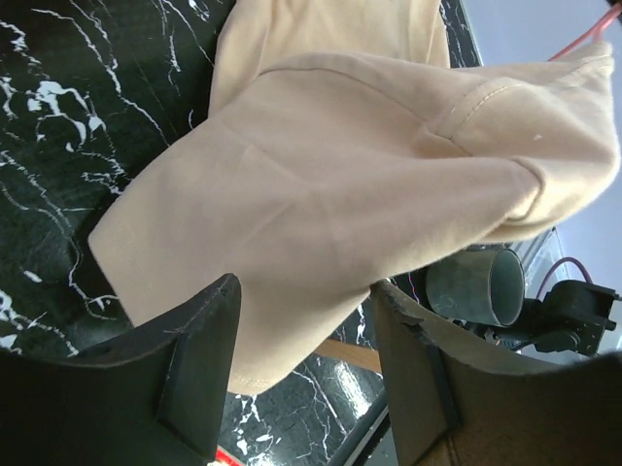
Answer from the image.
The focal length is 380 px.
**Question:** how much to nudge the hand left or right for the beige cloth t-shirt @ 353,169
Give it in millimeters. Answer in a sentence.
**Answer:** The lateral offset of the beige cloth t-shirt @ 353,169 from the gripper fingertips is 20mm to the right.

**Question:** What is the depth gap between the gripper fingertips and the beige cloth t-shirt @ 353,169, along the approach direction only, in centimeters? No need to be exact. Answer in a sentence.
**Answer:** The forward distance from the fingertips along the approach axis to the beige cloth t-shirt @ 353,169 is 5cm.

